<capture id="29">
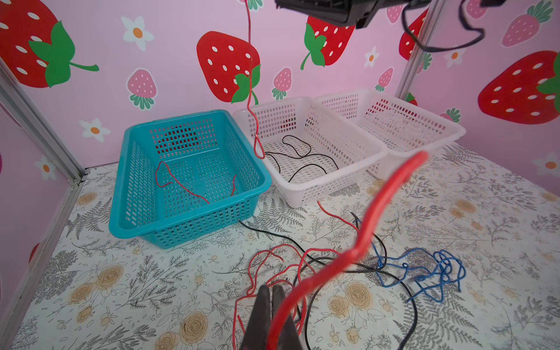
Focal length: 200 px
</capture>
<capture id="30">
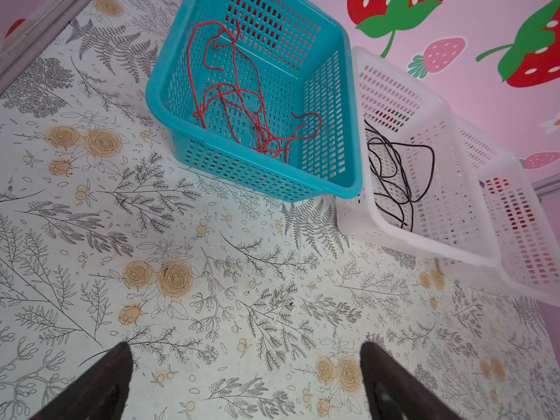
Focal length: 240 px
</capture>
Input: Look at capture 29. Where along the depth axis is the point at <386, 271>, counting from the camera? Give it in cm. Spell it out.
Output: thirty-five centimetres
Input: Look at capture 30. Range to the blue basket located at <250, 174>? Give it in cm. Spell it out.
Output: thirty centimetres
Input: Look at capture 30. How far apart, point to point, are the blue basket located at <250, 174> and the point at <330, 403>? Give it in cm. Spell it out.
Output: twenty-nine centimetres
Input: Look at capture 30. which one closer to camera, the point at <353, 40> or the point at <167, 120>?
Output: the point at <167, 120>
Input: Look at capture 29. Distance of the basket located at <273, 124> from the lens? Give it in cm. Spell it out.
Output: sixty-three centimetres
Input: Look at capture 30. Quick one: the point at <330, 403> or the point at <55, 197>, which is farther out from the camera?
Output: the point at <330, 403>
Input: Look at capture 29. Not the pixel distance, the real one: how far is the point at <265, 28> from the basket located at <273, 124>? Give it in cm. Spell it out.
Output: twenty-four centimetres
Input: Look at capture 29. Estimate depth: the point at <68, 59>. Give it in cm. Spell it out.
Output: forty-four centimetres
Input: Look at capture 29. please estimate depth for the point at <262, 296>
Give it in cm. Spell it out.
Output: eight centimetres
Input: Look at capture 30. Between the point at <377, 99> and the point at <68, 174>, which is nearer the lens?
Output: the point at <68, 174>
